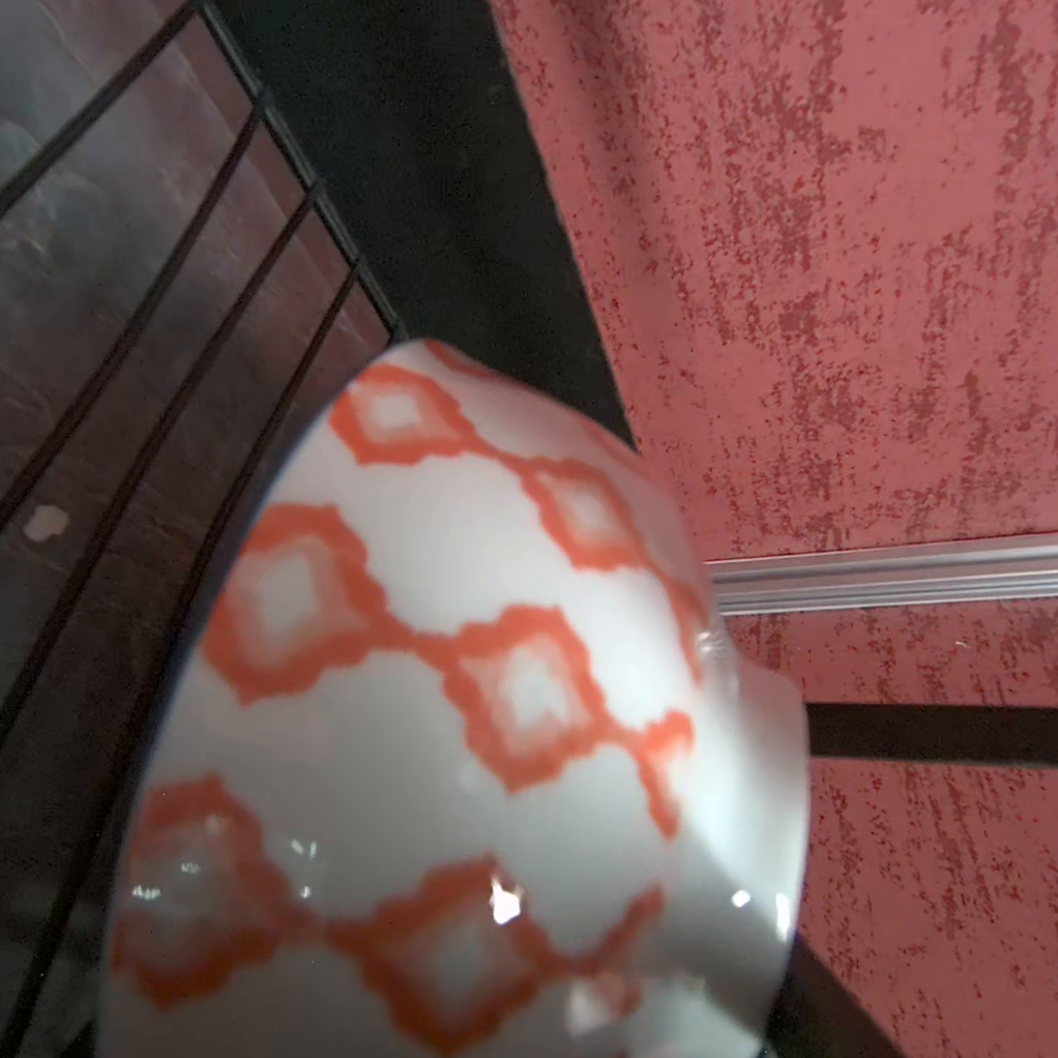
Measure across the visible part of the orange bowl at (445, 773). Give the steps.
True size ≈ 6.2 cm
Opposite edges: (150, 743), (807, 826)
Size in the image = √((807 − 150)² + (826 − 743)²) = 662 px
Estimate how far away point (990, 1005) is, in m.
0.41
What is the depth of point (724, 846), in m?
0.07
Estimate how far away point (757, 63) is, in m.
0.31
